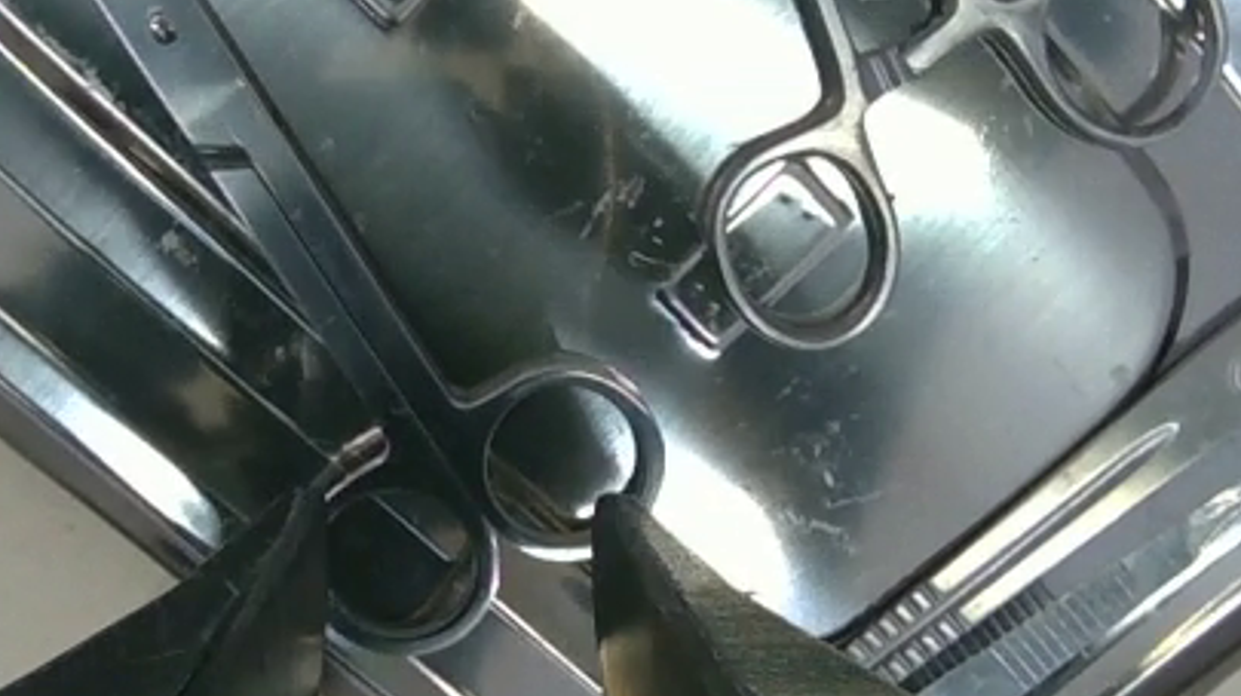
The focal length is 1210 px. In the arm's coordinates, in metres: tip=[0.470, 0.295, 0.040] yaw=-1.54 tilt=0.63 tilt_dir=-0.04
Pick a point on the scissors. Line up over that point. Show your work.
Scissors: at (1000, 10)
Spot straight below the gripper: (453, 481)
Offset right in the picture ≈ 0.068 m
Offset up in the picture ≈ 0.062 m
Picture right, in the arm's axes = (cos(yaw), sin(yaw)) = (cos(-1.54), sin(-1.54)) = (0.031, -1.000)
Picture up, in the arm's axes = (-sin(yaw), cos(yaw)) = (1.000, 0.031)
Move = offset right * picture right + offset up * picture up = 0.068 * (0.031, -1.000) + 0.062 * (1.000, 0.031) = (0.064, -0.066) m
New position = tip + move = (0.470, 0.295) + (0.064, -0.066) = (0.534, 0.229) m
Distance to move = sqrt(0.064^2 + (-0.066)^2) = 0.092 m
Lined up already (within 0.02 m)? 0.092 >= 0.02, so no
